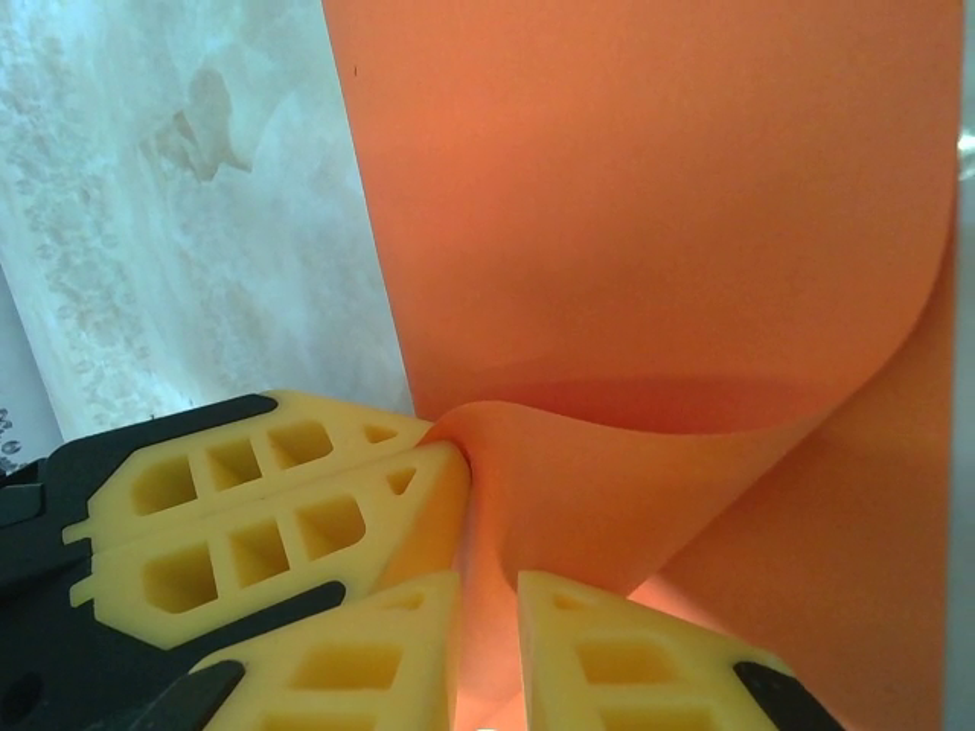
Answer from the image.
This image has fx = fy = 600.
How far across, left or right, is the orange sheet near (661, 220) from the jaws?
Right by 2.1 centimetres
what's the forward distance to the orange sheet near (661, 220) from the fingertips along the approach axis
About 0.8 centimetres
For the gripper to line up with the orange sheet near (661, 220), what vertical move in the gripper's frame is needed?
Up by 5.7 centimetres
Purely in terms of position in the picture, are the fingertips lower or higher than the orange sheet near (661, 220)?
Lower
